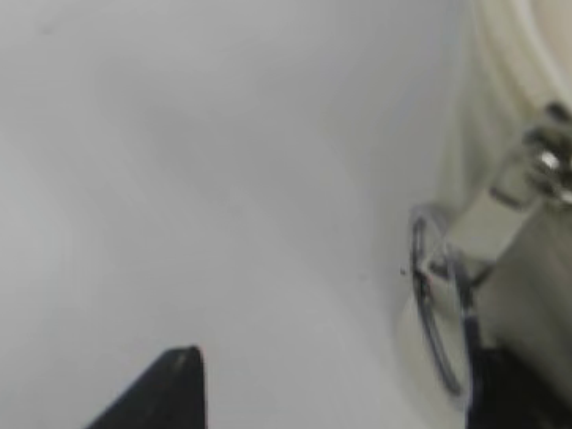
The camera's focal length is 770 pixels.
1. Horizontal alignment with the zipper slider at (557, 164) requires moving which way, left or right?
right
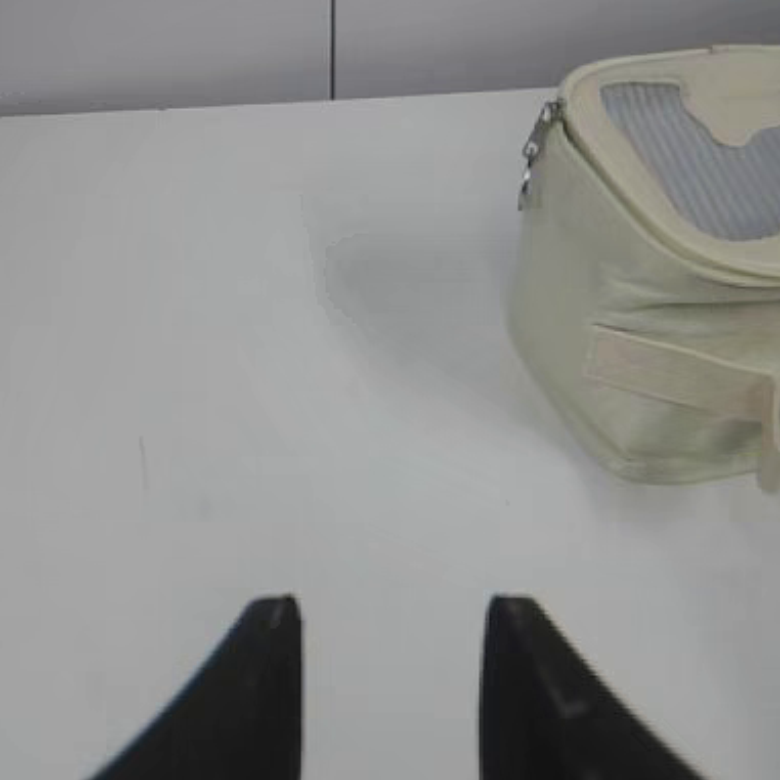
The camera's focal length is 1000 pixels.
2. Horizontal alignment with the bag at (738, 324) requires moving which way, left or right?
right
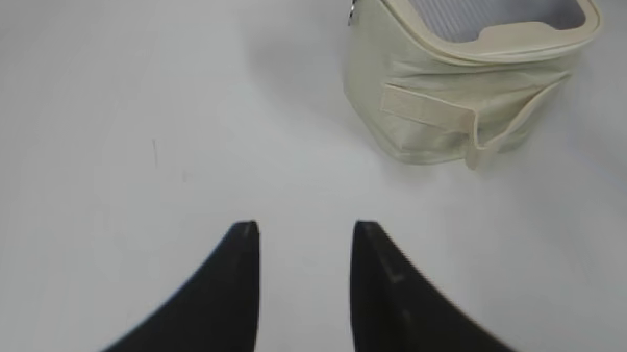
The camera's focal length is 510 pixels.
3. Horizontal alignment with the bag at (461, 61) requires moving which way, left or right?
right
